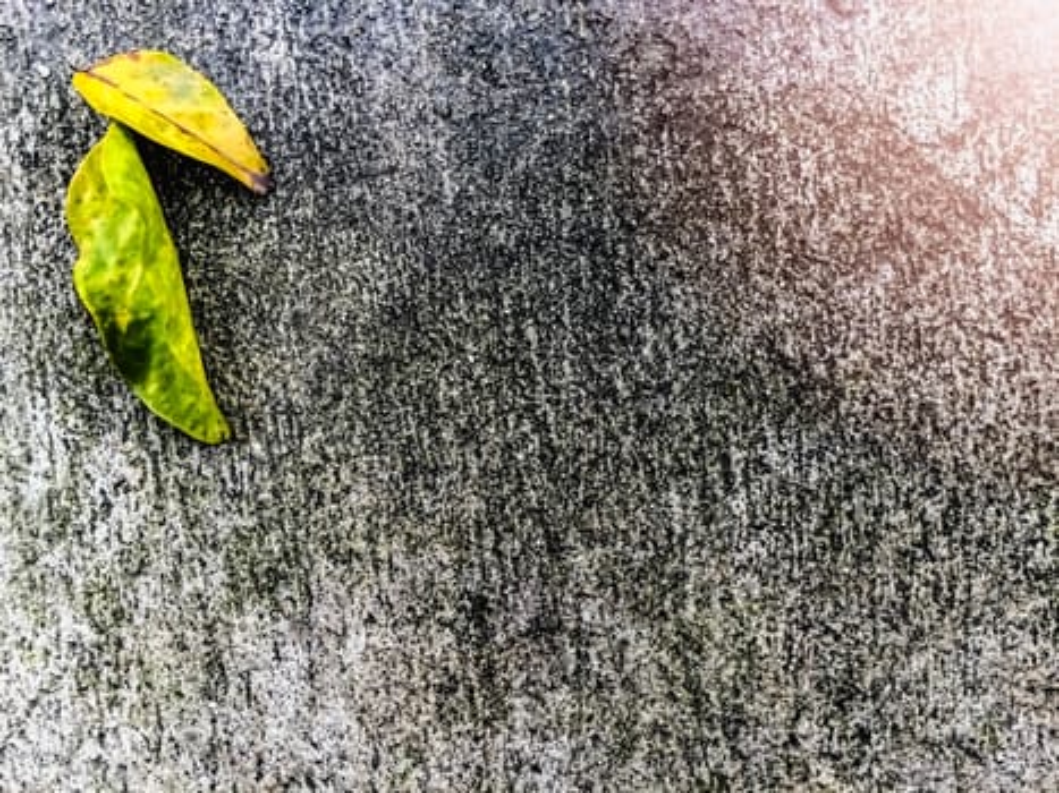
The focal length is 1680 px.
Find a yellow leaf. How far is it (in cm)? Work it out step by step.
Position in the image: (173, 112)
Opposite edges: (96, 64), (270, 182)
Size in the image = √((270 − 96)² + (182 − 64)²) = 210 px
True size ≈ 5.6 cm
Distance = focal length × true size ÷ size in the image = 1680 × 5.6 ÷ 210 = 44.8 cm
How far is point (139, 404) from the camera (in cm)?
46.2
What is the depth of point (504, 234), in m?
0.460
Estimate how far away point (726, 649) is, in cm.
45.8
